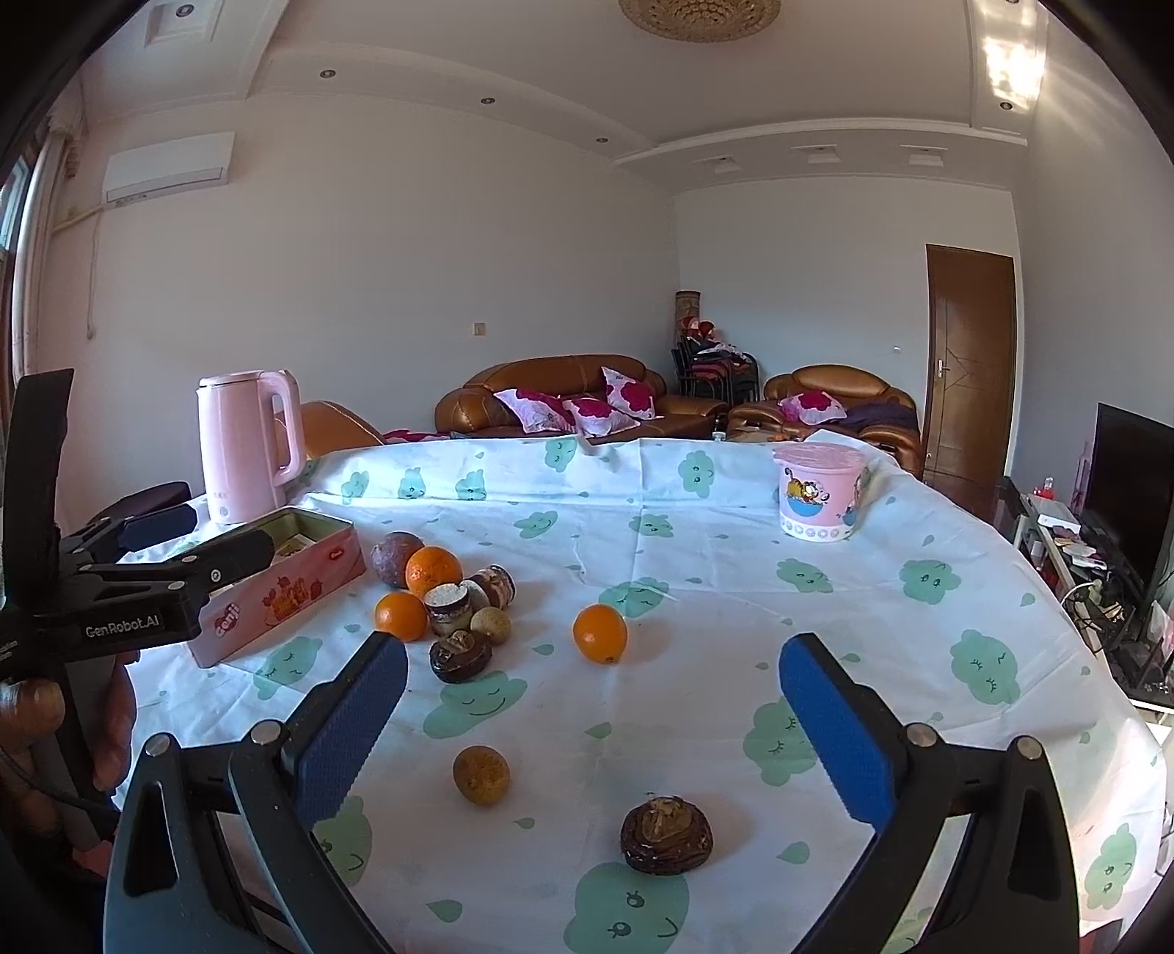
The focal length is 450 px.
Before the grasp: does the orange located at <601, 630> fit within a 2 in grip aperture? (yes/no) yes
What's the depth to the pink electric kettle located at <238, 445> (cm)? Looks like 50.0 cm.
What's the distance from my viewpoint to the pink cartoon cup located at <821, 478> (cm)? The pink cartoon cup located at <821, 478> sits about 40.0 cm away.
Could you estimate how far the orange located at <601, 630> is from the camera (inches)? Maybe 10.7 in.
